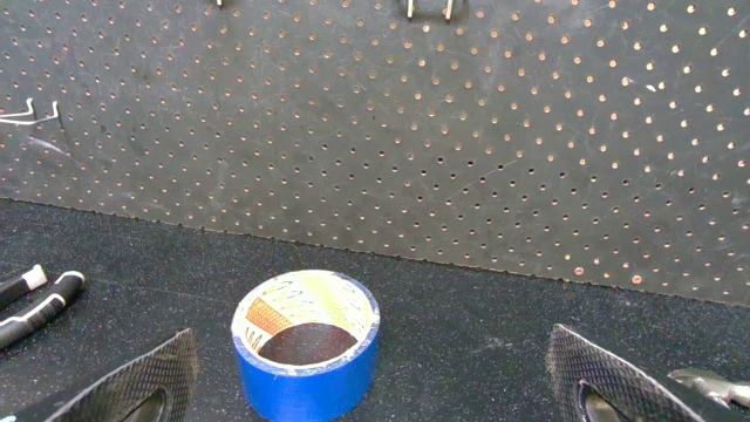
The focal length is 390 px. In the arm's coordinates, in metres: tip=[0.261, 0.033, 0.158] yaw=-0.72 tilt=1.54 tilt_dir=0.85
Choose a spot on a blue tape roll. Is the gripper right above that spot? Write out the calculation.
Blue tape roll: pixel (307, 345)
Going straight down, the gripper lands: below the picture
Gap right in the picture ≈ -0.041 m
Gap up in the picture ≈ 0.121 m
Picture right, in the arm's axes = (cos(yaw), sin(yaw)) = (cos(-0.72), sin(-0.72)) = (0.752, -0.659)
Picture up, in the arm's axes = (-sin(yaw), cos(yaw)) = (0.659, 0.752)
Move = gap right × picture right + gap up × picture up = -0.041 × (0.752, -0.659) + 0.121 × (0.659, 0.752) = (0.049, 0.118) m
New position = tip + move = (0.261, 0.033) + (0.049, 0.118) = (0.310, 0.151) m
Length of the move = √(0.049² + 0.118²) = 0.128 m
Lined up (within 0.02 m)? 0.128 ≥ 0.02, so no
